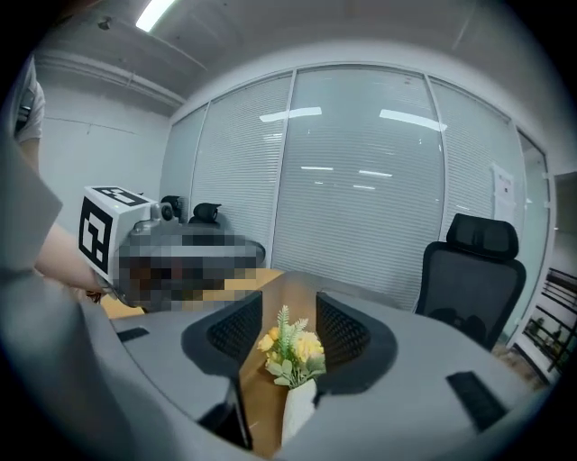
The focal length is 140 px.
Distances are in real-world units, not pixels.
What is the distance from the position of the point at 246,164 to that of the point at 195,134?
1.018 meters

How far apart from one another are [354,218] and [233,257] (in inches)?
30.51

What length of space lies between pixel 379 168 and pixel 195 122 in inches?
80.60

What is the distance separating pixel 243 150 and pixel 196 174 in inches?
26.79

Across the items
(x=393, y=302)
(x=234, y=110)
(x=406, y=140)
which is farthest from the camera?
(x=234, y=110)

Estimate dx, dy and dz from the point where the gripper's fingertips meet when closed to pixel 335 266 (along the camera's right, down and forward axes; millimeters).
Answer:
(294, 202, 716)

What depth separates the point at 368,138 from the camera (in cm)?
68.3

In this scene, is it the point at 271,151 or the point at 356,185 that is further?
the point at 271,151

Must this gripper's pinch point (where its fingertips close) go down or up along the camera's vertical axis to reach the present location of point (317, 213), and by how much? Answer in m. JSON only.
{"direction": "up", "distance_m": 0.136}

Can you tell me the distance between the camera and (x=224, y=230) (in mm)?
1130

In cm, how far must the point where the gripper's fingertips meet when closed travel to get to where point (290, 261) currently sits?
84.5

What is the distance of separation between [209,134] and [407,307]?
2276 mm

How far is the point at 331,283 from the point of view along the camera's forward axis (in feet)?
2.689

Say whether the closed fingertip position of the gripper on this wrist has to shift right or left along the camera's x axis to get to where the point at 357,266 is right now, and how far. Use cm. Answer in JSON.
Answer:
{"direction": "right", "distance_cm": 42.0}

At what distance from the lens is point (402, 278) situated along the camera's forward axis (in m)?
0.671

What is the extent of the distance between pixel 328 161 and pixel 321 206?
0.951 ft

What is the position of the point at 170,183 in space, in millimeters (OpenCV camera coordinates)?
(-1643, -602, 1459)

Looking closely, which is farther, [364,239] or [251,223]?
[251,223]

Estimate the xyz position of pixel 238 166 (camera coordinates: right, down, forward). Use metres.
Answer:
(-0.432, -0.506, 1.030)

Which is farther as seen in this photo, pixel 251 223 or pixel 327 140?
pixel 251 223

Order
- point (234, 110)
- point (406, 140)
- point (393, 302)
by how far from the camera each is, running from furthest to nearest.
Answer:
point (234, 110)
point (393, 302)
point (406, 140)

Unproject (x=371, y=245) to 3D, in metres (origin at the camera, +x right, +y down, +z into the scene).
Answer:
(0.482, 0.109, 0.735)

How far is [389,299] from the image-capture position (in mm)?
701

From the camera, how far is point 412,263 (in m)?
0.645

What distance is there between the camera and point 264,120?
918 millimetres

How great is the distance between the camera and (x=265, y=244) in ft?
3.245

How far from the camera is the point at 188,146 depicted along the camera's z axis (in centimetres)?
128.2
